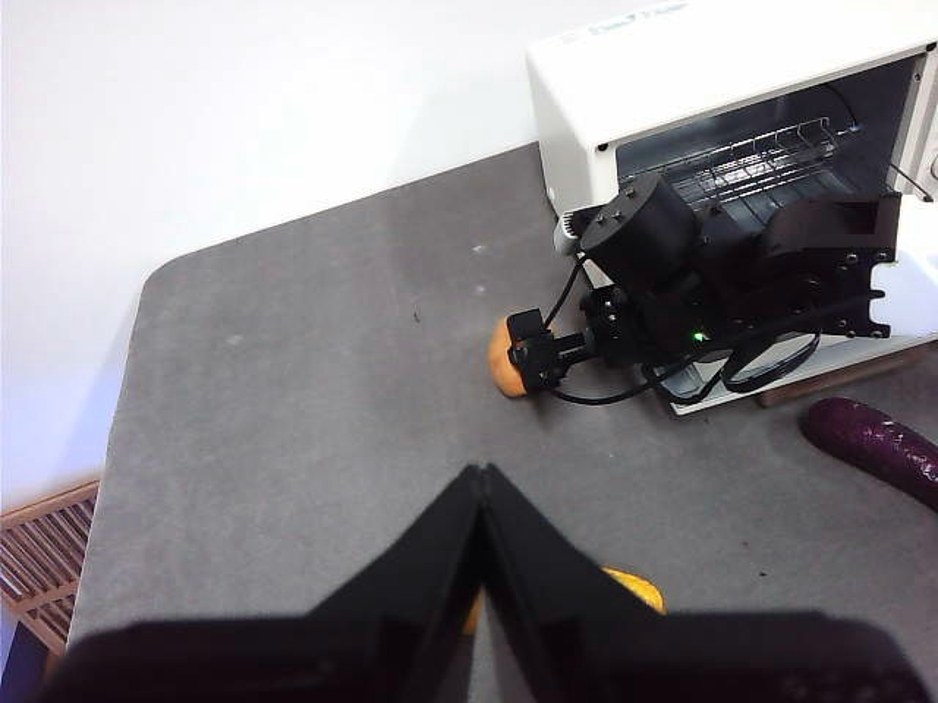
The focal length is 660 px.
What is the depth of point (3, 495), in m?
1.08
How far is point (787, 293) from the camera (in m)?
0.39
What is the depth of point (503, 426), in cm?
59.5
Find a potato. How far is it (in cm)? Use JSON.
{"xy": [503, 366], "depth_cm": 58.6}
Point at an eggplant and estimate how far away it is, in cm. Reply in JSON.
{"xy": [878, 448], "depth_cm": 47.0}
